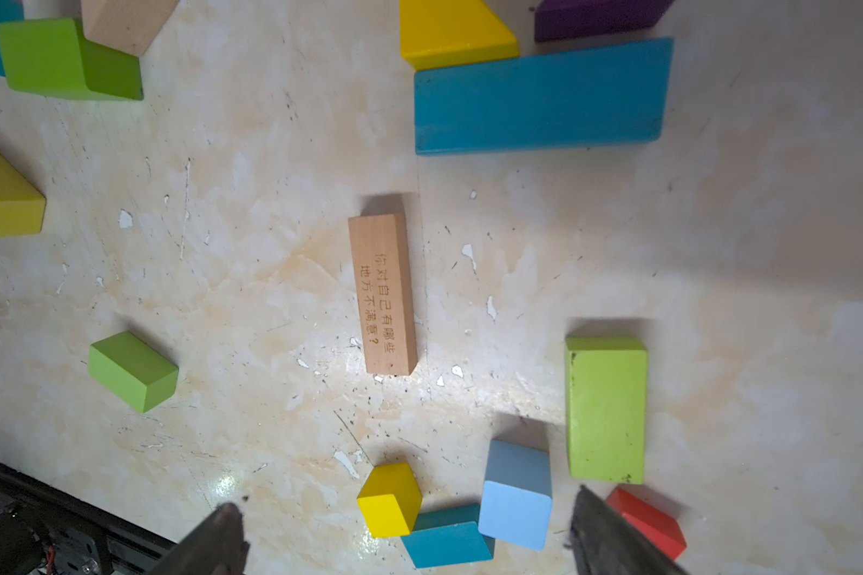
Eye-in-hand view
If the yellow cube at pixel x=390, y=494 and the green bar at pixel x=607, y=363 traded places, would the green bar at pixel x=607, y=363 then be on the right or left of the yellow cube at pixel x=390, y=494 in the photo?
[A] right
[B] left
[B]
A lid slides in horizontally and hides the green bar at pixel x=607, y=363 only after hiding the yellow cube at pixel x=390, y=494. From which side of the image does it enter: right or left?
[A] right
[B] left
[B]
